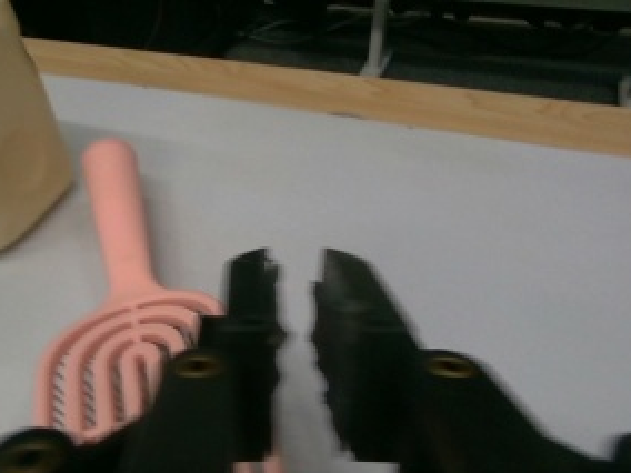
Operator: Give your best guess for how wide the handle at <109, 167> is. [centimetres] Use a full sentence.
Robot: To grasp the handle at <109, 167>, the gripper must open about 2 centimetres.
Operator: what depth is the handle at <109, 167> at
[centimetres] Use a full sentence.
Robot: The handle at <109, 167> has a depth from the camera of 25 centimetres.
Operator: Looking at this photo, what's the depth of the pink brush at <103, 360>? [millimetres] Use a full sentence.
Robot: In camera coordinates, the pink brush at <103, 360> has a depth of 176 millimetres.
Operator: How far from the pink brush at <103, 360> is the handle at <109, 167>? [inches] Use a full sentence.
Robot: A straight line from the handle at <109, 167> to the pink brush at <103, 360> would be 4 inches long.
